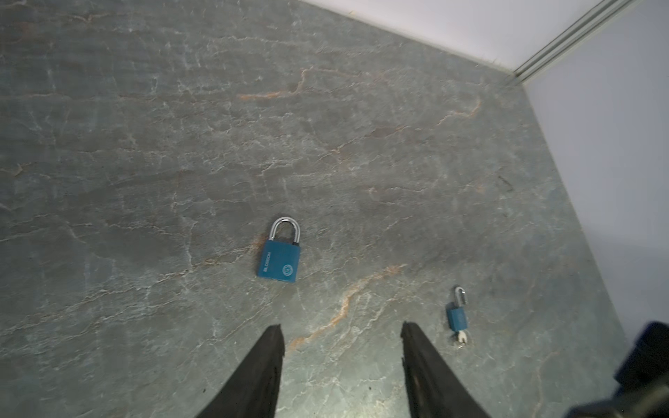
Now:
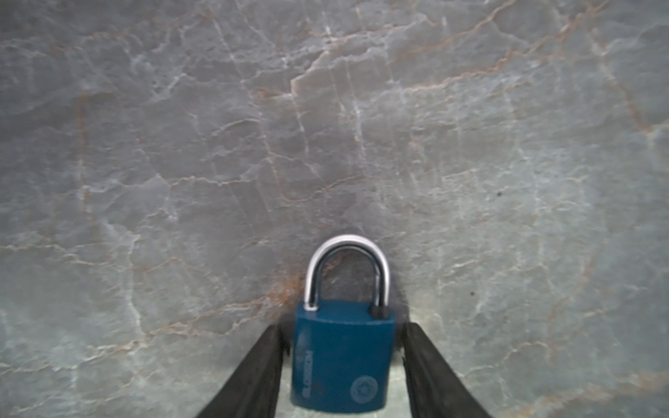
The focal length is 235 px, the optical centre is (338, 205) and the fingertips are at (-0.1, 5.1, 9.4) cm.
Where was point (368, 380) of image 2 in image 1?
[289, 266]
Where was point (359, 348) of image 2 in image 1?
[289, 252]
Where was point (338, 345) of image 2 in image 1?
[280, 251]
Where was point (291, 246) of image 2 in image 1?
[261, 224]
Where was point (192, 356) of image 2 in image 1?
[215, 274]
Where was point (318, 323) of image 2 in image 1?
[275, 243]
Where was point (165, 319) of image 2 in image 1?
[204, 258]
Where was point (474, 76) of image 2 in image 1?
[318, 173]
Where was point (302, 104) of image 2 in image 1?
[265, 177]
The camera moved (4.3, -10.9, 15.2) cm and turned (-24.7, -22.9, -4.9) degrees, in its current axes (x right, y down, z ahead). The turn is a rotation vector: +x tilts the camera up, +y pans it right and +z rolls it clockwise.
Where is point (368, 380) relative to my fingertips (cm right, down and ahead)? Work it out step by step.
Same point in image 1: (289, 266)
Lens distortion: small
With the camera's turn undone = (289, 266) rotated by (24.7, 22.9, 4.9) degrees = (385, 161)
Parallax in y = 161 - 380 = -219 px
Pixels from centre = 161 - 205 = -44 px
Depth = (focal length × move down - pixels from centre × move ahead) / parallax = (235 × (-10.9) - (-44) × 15.2) / (-219) = (-2561.5 - (-668.8)) / (-219) = -1892.7 / (-219) = 8.6 cm
Right of the camera ≈ 1.1 cm
Down from the camera ≈ 6.0 cm
From the fingertips = (right, down, depth) - fingertips = (1.1, 6.0, 8.6) - (-0.1, 5.1, 9.4) = (1.2, 0.9, -0.8) cm
Is that point where the fingertips would close? yes
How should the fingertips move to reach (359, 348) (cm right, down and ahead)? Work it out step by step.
Same point in image 1: (289, 252)
Lens distortion: small
With the camera's turn undone = (289, 252) rotated by (24.7, 22.9, 4.9) degrees = (386, 148)
Parallax in y = 148 - 348 = -200 px
Pixels from centre = 148 - 205 = -57 px
Depth = (focal length × move down - pixels from centre × move ahead) / parallax = (235 × (-10.9) - (-57) × 15.2) / (-200) = (-2561.5 - (-866.4)) / (-200) = -1695.1 / (-200) = 8.5 cm
Right of the camera ≈ 0.7 cm
Down from the camera ≈ 4.8 cm
From the fingertips = (right, down, depth) - fingertips = (0.7, 4.8, 8.5) - (-0.1, 5.1, 9.4) = (0.8, -0.3, -0.9) cm
Is that point where the fingertips would close? yes
